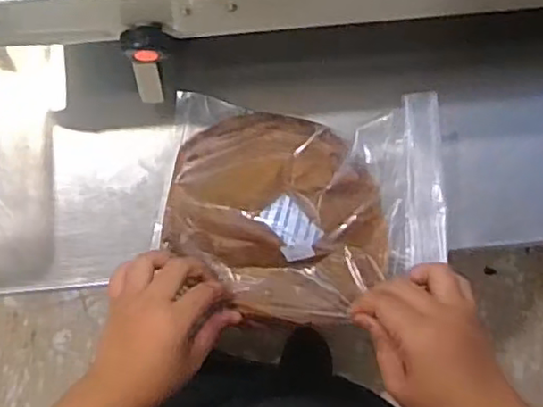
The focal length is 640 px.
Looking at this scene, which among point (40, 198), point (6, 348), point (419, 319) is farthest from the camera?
point (6, 348)

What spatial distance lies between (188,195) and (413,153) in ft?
0.57

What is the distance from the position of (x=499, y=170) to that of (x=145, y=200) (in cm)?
29.1

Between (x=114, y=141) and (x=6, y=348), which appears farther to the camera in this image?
(x=6, y=348)

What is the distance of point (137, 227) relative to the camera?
524 mm

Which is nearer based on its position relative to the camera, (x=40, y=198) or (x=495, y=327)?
(x=40, y=198)

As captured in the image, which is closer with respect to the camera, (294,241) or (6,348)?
(294,241)

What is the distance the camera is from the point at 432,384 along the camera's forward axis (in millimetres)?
401

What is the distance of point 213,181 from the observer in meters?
0.50

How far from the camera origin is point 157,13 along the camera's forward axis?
0.45 meters

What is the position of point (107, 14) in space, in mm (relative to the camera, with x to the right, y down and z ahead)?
(-116, -133, 442)

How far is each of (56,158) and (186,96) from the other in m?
0.12

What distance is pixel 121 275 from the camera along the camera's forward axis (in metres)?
0.46

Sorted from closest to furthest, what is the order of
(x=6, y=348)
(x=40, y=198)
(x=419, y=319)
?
1. (x=419, y=319)
2. (x=40, y=198)
3. (x=6, y=348)

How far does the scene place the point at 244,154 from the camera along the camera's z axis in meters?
0.51

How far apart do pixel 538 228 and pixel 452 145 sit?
94 millimetres

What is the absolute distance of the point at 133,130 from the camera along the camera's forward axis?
53.3 cm

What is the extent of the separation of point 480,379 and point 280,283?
0.16m

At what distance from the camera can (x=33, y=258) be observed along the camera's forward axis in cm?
52.2

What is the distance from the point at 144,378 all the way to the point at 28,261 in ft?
0.54

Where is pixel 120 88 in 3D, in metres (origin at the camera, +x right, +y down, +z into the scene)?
(-0.128, -0.097, 0.532)

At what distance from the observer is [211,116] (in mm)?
530

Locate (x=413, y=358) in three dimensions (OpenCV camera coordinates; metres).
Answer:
(0.086, 0.095, 0.400)
